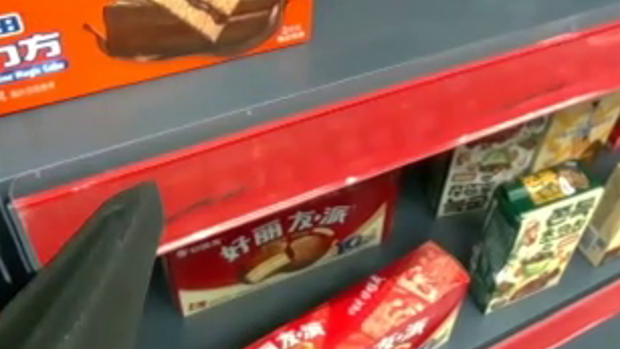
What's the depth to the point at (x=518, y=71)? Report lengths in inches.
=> around 13.1 inches
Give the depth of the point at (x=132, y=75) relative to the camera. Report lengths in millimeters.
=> around 291 millimeters
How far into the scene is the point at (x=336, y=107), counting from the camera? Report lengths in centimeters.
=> around 29.6 centimeters
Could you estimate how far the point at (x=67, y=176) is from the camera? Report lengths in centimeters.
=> around 26.2 centimeters
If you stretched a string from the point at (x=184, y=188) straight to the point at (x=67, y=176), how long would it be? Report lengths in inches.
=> around 1.7 inches
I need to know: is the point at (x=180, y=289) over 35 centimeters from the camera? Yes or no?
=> yes
